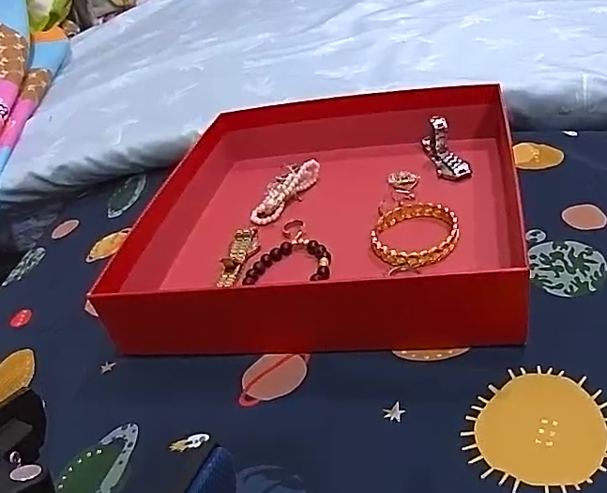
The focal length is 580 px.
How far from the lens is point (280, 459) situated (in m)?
0.259

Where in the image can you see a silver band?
[441,152]

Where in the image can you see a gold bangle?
(415, 234)

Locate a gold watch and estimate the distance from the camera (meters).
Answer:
(236, 255), 0.392 meters

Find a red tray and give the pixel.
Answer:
(321,316)

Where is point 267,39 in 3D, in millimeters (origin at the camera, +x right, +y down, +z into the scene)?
(-52, -257, 698)

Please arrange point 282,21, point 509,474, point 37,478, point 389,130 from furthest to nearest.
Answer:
1. point 282,21
2. point 389,130
3. point 509,474
4. point 37,478

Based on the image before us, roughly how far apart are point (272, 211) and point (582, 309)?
231 mm

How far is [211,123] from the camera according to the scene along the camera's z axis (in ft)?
1.709

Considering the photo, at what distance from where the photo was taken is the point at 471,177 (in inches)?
16.26

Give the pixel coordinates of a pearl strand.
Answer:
(288, 190)

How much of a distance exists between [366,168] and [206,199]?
130 mm

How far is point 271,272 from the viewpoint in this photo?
14.83 inches

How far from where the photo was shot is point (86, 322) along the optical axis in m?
0.387

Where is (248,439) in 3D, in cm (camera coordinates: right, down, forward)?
(-2.9, 9.3, 27.3)

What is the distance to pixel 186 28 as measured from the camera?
86.1 centimetres

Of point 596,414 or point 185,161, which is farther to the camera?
point 185,161

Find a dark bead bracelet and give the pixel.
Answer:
(288, 262)

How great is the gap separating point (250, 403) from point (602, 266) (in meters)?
0.214

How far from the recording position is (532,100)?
459 millimetres

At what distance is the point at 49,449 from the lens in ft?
0.982

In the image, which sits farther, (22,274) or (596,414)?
(22,274)

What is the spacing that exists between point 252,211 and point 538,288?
21.8 centimetres
